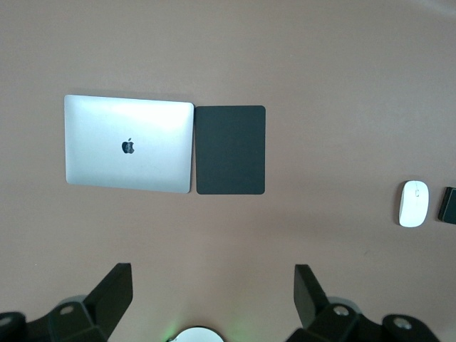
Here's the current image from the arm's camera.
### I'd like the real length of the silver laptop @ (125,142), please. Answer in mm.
305 millimeters

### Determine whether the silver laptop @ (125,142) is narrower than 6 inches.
No

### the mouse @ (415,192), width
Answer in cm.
6.3 centimeters

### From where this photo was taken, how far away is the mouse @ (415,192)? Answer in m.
0.634 meters

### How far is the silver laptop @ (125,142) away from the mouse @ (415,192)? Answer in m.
0.686 meters

